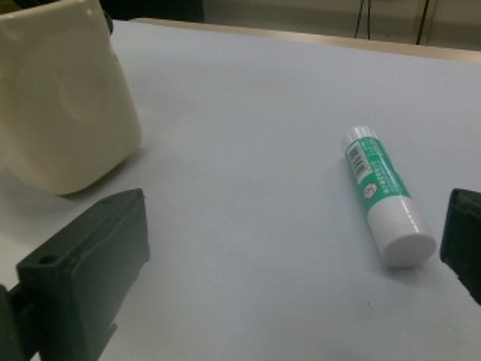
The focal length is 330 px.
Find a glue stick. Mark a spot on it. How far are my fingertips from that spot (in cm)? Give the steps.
Where the fingertips would meet: at (289, 199), depth ≈ 11.2 cm
Glue stick: at (400, 230), depth ≈ 15.0 cm
Forward = object depth - fingertip depth = 15.0 - 11.2 = 3.8 cm
Right of the fingertips ≈ 5.4 cm
Down from the fingertips ≈ 1.7 cm
Distance = √(forward² + right² + down²) = √(3.8² + 5.4² + 1.7²) = 6.8 cm
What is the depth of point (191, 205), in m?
0.206
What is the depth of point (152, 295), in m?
0.160
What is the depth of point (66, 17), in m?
0.168
